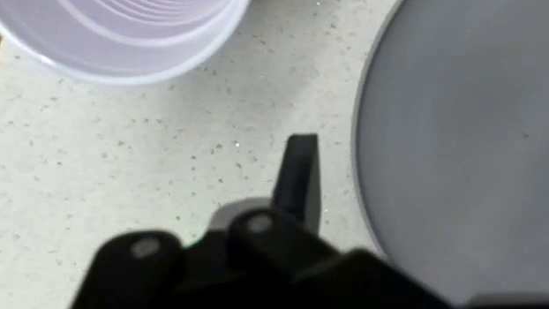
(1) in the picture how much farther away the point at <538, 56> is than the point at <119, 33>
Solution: 61 mm
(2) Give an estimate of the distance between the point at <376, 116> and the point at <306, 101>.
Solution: 38 mm
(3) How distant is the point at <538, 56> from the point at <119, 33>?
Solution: 194 mm
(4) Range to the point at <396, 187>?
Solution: 336 mm
